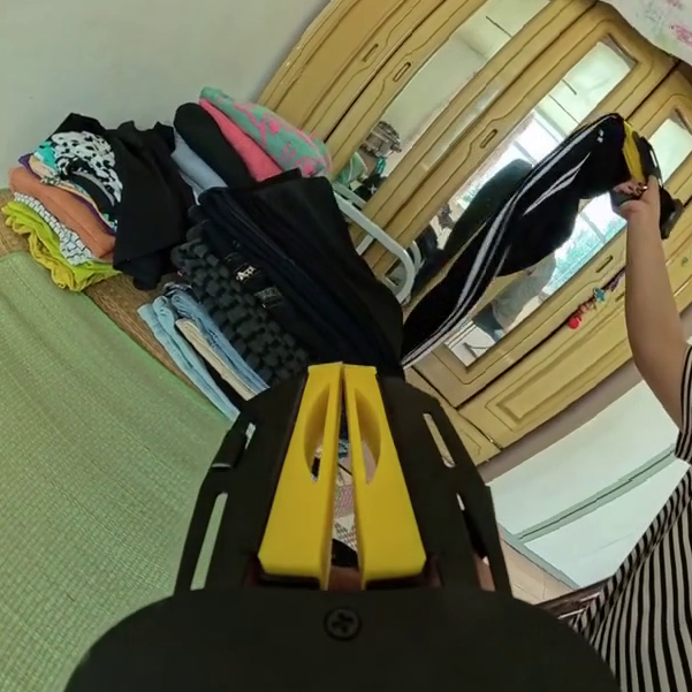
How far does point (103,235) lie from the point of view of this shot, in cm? 51.1 centimetres
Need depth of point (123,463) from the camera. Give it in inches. 15.8 inches
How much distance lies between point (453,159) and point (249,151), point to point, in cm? 79.6 centimetres
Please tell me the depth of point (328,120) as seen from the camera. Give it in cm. 117.1 centimetres
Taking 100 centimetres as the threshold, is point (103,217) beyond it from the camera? nope
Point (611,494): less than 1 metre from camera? nope
